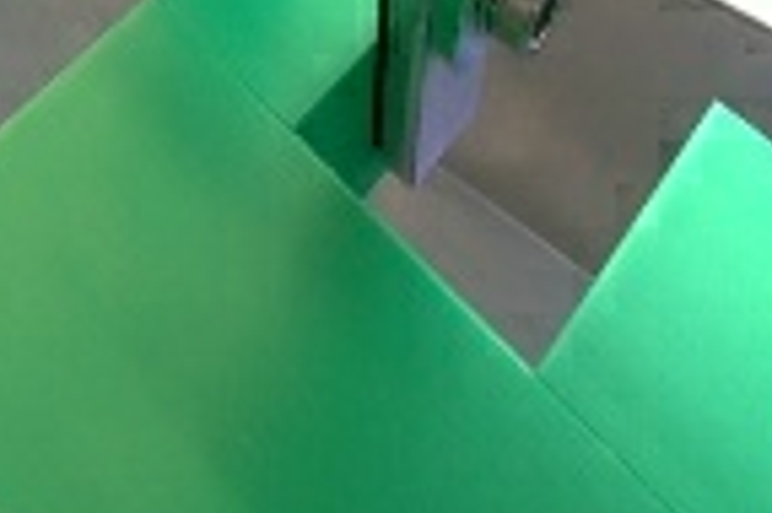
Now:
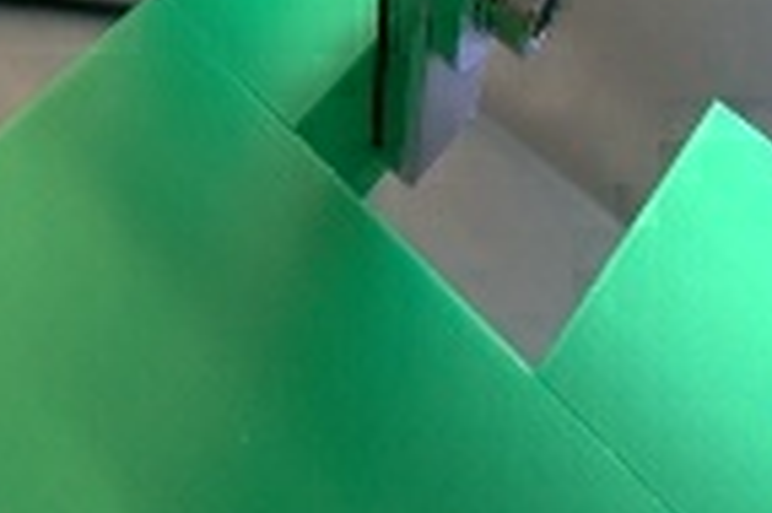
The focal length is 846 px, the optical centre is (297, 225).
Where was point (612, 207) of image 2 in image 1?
[572, 252]
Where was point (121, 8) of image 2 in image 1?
hidden
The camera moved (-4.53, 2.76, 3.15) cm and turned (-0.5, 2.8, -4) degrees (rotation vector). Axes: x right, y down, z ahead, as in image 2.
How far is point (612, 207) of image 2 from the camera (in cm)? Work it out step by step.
Match in image 1: (572, 252)
Lens distortion: small
With the camera's turn undone = (572, 252) rotated by (0.5, -2.8, 4) degrees = (525, 262)
Disparity in x = 525 - 612 = -87 px
Pixels from centre = 525 - 297 = 228 px
Depth = (focal length * move right - pixels from centre * move ahead) / disparity = (846 * (-4.53) - 228 * 3.15) / (-87) = (-3832.38 - 718.2) / (-87) = -4550.58 / (-87) = 52.3 cm
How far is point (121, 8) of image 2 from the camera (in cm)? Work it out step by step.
Match in image 1: hidden, so can't triangulate
Estimated depth ~ 36.9 cm
